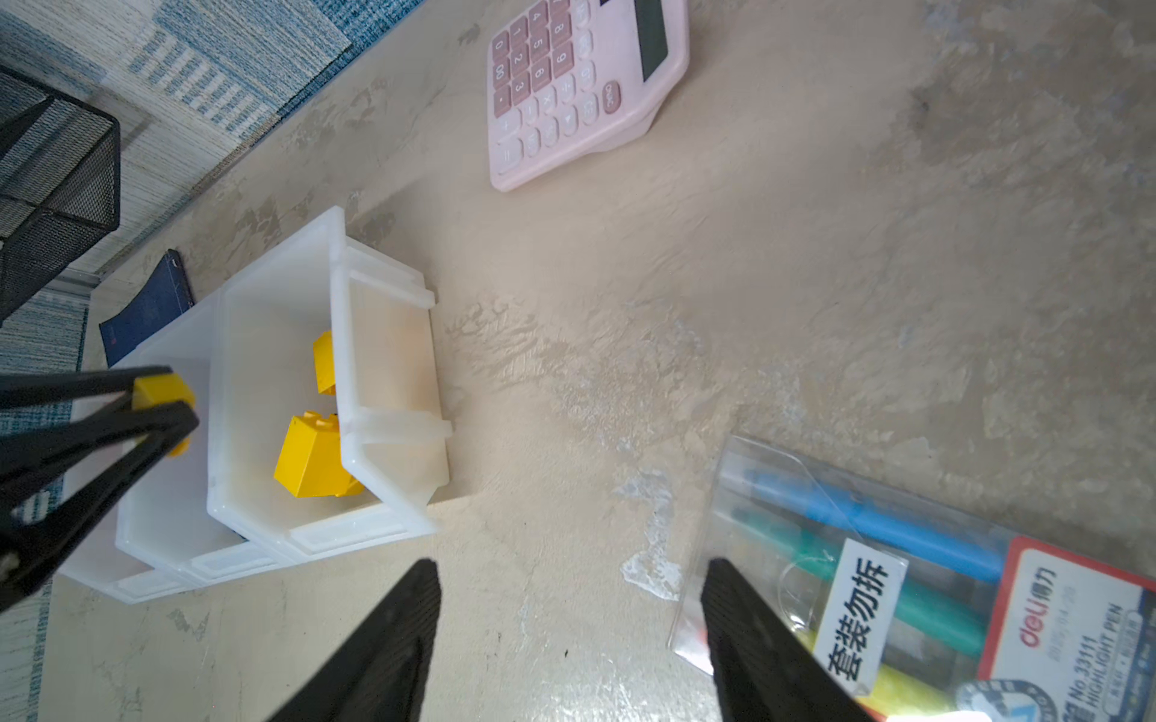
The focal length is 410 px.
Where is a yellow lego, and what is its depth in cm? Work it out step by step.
Position in the image: (310, 472)
Edges: (294, 416), (324, 495)
Size in the image = sqrt((324 - 294)^2 + (495 - 416)^2) = 85 px
True size ≈ 5.0 cm
Depth = focal length * true size / size in the image = 410 * 5.0 / 85 = 24.1 cm
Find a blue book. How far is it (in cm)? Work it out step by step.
Position in the image: (162, 299)
Edges: (106, 357), (185, 272)
Size in the image = sqrt((185 - 106)^2 + (357 - 272)^2) = 116 px
True size ≈ 14.1 cm
Depth = focal length * true size / size in the image = 410 * 14.1 / 116 = 49.8 cm
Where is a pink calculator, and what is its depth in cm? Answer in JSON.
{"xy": [587, 61], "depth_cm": 24.1}
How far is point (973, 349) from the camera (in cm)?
16.5
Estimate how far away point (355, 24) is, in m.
0.41
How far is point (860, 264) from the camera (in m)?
0.19
